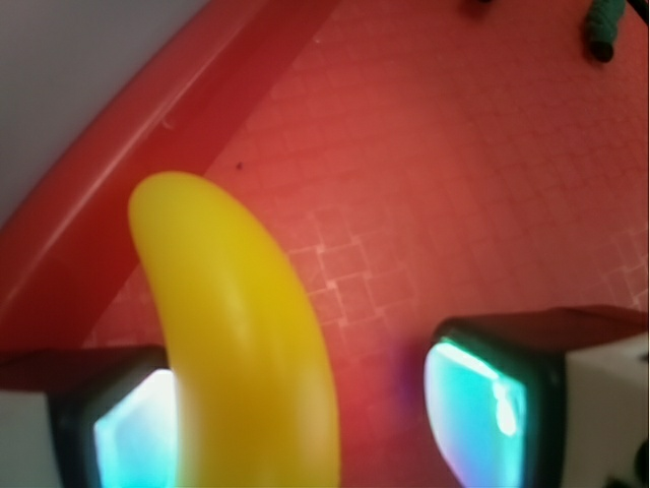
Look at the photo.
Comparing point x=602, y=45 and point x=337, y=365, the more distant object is point x=602, y=45.
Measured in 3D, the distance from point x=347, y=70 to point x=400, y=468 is 9 centimetres.
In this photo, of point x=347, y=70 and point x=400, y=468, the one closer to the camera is point x=400, y=468.
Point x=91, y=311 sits 6 centimetres from the camera.
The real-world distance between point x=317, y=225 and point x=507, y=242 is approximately 4 centimetres.
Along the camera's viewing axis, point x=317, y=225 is 7 centimetres out.
